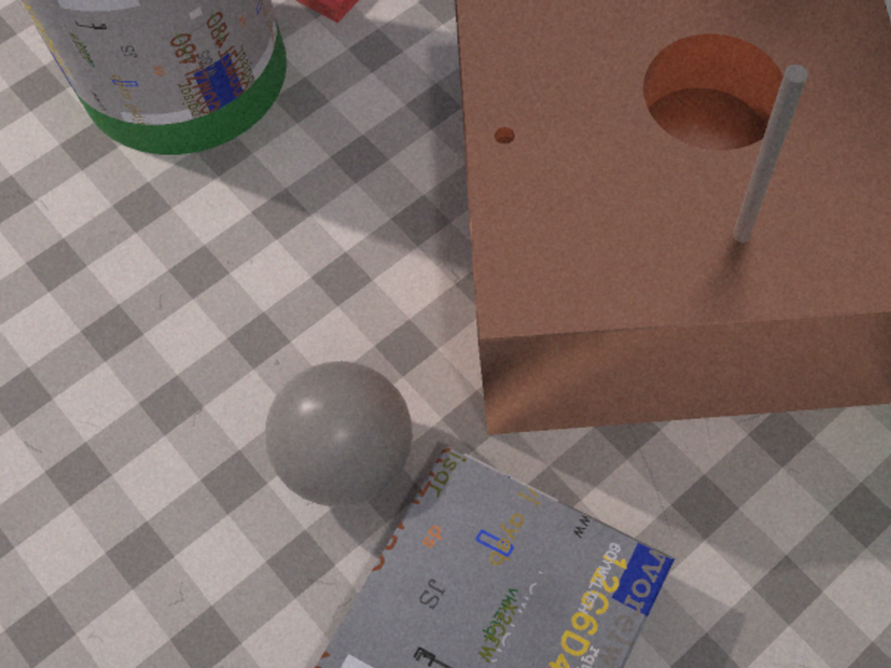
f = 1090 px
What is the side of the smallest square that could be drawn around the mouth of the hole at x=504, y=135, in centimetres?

Approx. 0.5 cm.

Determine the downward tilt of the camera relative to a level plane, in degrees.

Approx. 64°.

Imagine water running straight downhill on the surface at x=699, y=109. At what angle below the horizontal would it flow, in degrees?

Approx. 0°.

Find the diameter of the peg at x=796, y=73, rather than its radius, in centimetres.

Approx. 0.4 cm.

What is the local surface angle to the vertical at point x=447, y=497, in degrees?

Approx. 90°.

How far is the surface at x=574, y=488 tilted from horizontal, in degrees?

Approx. 0°.

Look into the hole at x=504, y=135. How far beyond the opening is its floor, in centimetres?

Approx. 0.4 cm.

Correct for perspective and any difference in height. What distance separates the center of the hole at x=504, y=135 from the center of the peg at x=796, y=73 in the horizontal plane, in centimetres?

Approx. 6.0 cm.

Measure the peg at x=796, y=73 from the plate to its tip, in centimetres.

Approx. 5.6 cm.

